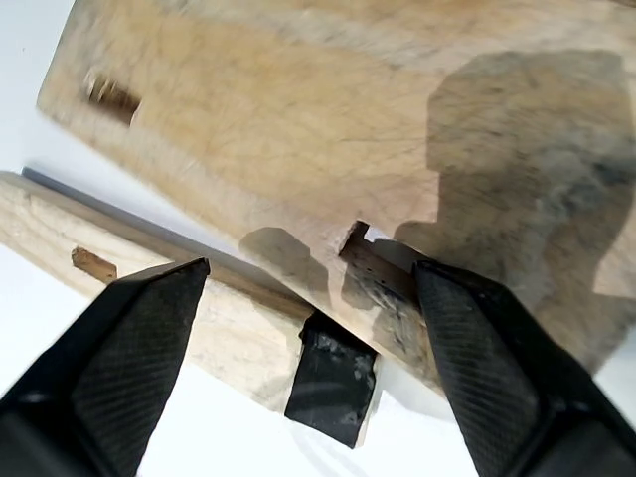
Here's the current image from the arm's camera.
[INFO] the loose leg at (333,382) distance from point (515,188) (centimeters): 8.6
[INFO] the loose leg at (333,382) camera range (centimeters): 11.1
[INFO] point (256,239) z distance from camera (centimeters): 10.6
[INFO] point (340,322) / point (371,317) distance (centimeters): 1.0
